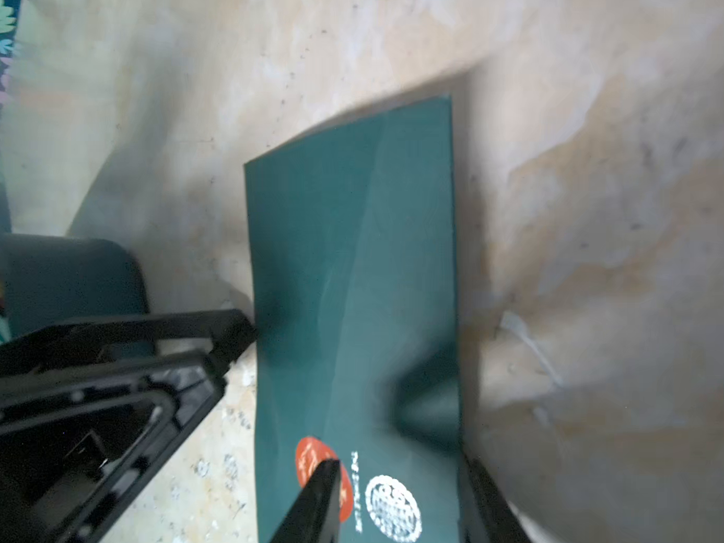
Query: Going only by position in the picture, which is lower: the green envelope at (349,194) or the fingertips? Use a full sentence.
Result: In the picture, the fingertips appear lower than the green envelope at (349,194).
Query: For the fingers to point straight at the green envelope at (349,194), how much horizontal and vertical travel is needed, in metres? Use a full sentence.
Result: Depth aside, aligning with the green envelope at (349,194) needs a move of 0.012 m left and 0.061 m up.
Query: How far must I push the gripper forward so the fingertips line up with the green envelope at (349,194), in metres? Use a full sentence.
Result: Moving straight along its axis, the tool tip reaches the level of the green envelope at (349,194) after 0.049 m.
